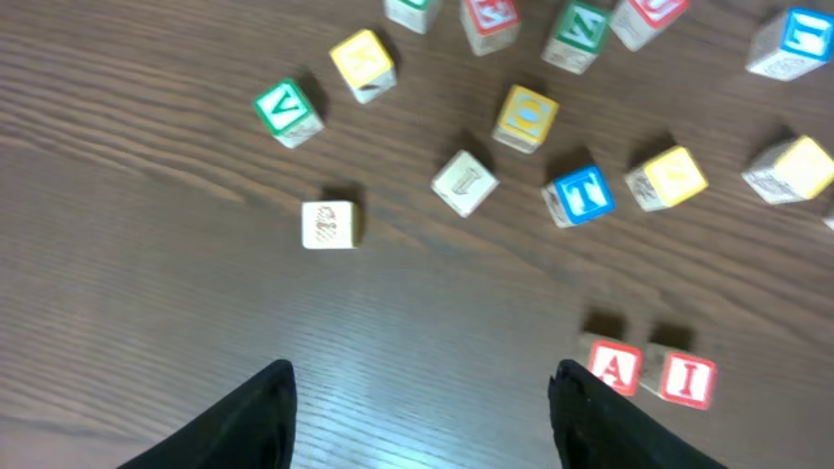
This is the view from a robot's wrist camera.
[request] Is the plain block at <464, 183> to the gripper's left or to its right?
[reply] right
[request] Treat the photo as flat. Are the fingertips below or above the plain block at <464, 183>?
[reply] below
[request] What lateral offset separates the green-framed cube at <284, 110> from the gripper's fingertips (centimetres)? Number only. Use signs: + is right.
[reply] -8.8
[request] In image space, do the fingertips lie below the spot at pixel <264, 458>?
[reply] no
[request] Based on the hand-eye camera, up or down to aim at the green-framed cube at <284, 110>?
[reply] up
